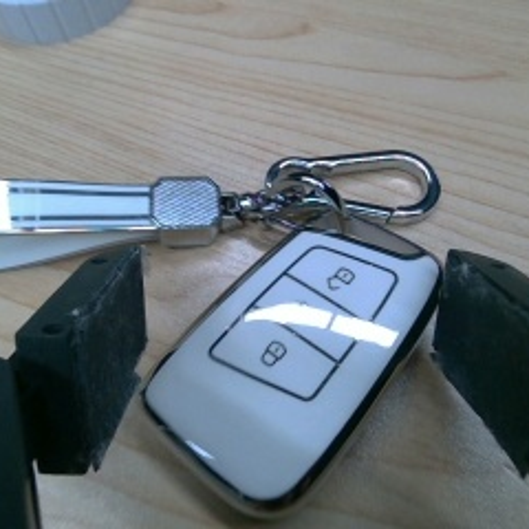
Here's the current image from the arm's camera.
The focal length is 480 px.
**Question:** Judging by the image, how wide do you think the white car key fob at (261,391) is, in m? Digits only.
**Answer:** 0.037

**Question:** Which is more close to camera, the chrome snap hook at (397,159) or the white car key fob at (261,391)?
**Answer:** white car key fob

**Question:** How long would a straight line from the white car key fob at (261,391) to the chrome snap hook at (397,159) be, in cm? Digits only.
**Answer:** 7.7

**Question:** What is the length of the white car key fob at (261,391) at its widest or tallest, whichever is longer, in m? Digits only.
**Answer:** 0.062

